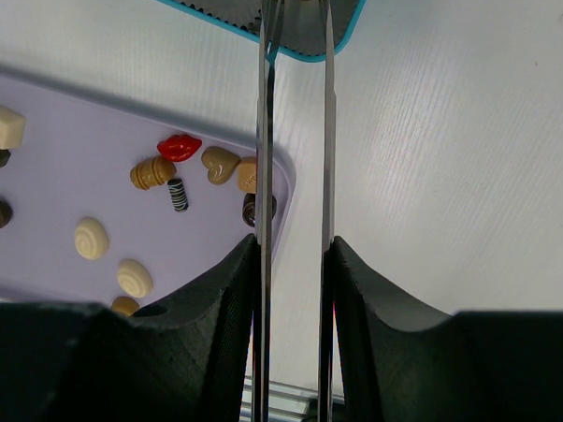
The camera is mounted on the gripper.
Operator: To check whether a tray fits between them, you run a ruler from the tan heart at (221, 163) toward the cream square. Which way in the picture does it point, left or right?
Robot: left
Operator: If the gripper must move toward the cream square, should it shift left or right in this view?
Robot: left
